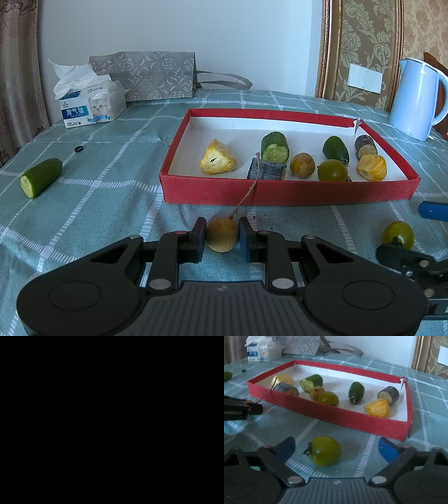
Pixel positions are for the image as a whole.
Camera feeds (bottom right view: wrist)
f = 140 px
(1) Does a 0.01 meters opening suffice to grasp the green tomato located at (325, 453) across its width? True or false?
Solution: False
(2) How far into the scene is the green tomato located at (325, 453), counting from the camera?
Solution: 0.141 meters
